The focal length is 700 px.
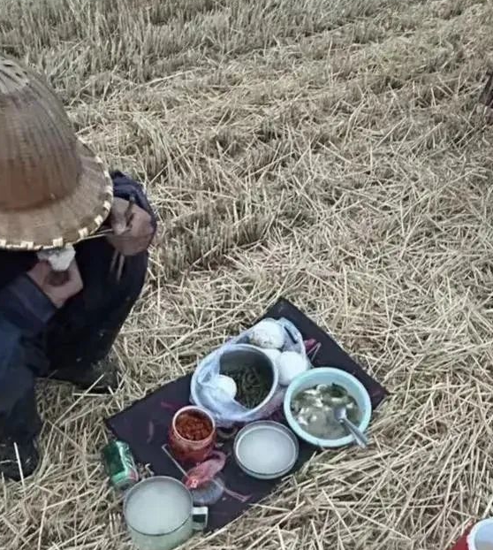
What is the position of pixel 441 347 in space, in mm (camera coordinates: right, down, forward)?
(783, 296, 2792)

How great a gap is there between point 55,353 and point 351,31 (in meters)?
3.53

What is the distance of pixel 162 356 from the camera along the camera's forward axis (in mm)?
2662

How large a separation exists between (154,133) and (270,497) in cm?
213

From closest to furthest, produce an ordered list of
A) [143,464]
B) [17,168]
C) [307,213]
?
[17,168] < [143,464] < [307,213]

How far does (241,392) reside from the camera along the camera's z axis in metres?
2.53

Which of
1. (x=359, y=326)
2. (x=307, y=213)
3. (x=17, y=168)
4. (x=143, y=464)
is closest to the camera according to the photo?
(x=17, y=168)

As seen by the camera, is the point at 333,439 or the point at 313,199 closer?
the point at 333,439

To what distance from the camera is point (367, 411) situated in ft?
7.92

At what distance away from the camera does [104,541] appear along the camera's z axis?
2.10 meters

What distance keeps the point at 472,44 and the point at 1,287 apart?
13.0ft

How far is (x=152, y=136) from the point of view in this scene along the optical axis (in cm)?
367

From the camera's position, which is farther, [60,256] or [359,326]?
[359,326]

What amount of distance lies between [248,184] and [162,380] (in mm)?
1260

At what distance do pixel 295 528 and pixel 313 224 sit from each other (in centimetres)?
159

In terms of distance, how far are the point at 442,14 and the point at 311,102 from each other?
5.91ft

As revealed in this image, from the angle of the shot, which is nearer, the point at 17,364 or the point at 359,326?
the point at 17,364

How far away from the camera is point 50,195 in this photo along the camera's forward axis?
1.61 meters

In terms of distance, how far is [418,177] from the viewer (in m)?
3.67

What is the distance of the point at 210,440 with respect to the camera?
2249 mm

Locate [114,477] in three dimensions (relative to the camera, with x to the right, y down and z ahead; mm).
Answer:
(-422, 647, 2179)

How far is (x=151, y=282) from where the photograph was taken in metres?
2.95

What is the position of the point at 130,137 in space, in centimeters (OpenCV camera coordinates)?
(-61, -71, 368)
